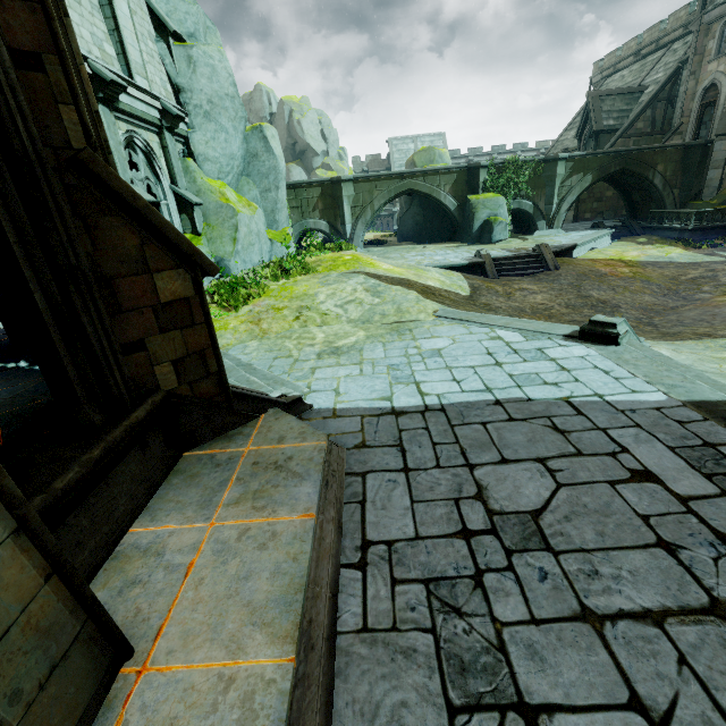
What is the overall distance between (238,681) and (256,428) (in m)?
2.83

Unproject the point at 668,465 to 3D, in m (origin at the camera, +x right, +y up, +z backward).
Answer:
(3.22, -1.08, -3.83)

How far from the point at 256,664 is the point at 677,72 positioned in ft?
147

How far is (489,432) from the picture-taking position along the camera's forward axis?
15.2ft

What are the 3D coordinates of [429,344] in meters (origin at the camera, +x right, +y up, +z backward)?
(1.42, 0.40, -7.75)

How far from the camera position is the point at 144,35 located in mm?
11367

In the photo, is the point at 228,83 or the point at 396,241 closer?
the point at 228,83

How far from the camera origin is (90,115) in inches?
126

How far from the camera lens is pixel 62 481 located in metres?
2.61

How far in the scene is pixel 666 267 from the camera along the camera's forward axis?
18.4m

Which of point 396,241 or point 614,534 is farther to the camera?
point 396,241

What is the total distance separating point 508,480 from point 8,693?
12.6ft

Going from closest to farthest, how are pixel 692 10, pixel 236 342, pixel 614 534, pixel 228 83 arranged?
pixel 614 534
pixel 236 342
pixel 228 83
pixel 692 10

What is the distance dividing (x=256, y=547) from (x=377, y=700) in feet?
4.40

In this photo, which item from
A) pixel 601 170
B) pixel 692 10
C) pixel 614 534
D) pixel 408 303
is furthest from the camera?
pixel 692 10

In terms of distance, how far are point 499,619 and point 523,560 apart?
56cm

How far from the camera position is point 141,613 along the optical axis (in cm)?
255

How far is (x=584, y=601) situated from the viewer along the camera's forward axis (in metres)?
2.64

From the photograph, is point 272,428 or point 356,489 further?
point 272,428

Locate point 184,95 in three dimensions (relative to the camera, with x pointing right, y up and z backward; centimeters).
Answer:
(-625, 935, -1270)

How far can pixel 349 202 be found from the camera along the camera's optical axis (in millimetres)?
25297

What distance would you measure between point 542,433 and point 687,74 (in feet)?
120

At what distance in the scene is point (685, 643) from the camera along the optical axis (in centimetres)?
235
